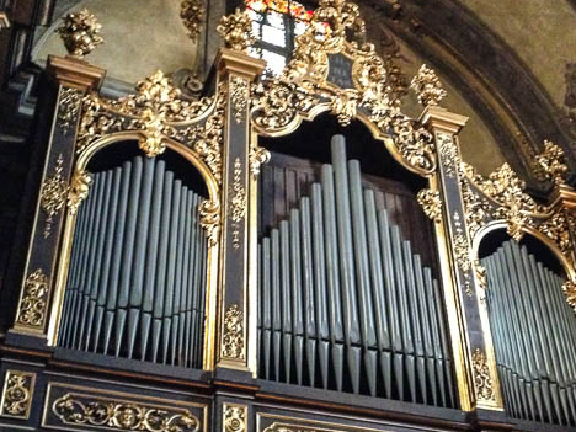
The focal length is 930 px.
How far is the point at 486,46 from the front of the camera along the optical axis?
9.63m

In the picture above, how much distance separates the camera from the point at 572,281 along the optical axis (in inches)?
292

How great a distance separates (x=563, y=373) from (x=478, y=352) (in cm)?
82

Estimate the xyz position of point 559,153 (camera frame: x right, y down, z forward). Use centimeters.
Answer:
(240, -56, 814)

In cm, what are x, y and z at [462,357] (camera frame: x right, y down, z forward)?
(121, 98, 639)

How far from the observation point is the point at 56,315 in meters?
5.52

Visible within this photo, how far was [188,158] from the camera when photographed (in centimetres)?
672

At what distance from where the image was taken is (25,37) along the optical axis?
21.9ft

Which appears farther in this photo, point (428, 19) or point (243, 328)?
point (428, 19)

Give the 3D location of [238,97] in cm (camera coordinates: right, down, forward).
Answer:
(-37, -89, 715)

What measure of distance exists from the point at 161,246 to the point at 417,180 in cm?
241

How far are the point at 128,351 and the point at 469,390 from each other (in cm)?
229

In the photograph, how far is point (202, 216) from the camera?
6.42 meters

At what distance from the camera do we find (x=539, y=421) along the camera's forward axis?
21.1 ft

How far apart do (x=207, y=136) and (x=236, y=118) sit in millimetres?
276

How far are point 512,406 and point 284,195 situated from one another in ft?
7.47

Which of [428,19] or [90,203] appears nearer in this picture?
[90,203]

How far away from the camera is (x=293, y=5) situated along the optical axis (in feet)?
32.7

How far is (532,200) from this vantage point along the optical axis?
7.87m

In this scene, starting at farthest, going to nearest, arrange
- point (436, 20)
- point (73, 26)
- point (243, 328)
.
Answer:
point (436, 20), point (73, 26), point (243, 328)

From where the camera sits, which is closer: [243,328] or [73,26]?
[243,328]

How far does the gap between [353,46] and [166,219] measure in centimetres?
262

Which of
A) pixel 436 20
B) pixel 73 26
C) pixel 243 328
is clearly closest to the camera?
pixel 243 328
